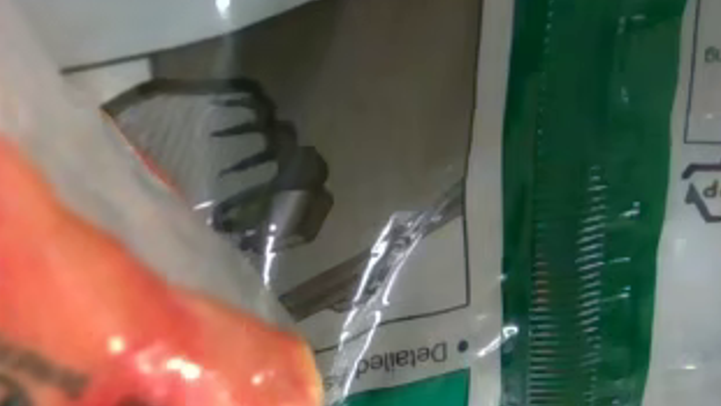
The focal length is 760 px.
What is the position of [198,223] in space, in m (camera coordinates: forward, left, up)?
(0.075, 0.016, -0.002)

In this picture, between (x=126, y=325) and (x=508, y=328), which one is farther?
(x=508, y=328)

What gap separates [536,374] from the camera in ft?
0.318

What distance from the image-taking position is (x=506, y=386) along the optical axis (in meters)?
0.096

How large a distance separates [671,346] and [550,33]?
0.155 ft

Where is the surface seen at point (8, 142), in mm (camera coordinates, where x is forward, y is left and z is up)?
(61, 29, 5)

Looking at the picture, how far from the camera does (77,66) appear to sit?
66 millimetres

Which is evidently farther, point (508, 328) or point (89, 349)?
point (508, 328)

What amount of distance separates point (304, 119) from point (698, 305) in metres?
0.059

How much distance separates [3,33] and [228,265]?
1.19 inches

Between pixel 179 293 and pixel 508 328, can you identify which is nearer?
pixel 179 293

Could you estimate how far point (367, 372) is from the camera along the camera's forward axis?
3.49 inches

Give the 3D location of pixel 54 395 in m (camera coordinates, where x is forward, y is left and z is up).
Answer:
(0.067, 0.028, -0.018)

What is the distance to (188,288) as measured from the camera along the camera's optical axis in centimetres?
7.3

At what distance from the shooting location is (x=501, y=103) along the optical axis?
83 mm

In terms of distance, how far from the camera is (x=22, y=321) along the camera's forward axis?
0.064 metres

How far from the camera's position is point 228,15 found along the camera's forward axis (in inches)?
2.68

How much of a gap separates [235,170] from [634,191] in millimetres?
47

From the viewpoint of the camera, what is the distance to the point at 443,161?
83mm

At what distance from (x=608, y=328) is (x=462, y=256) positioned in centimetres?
2.4
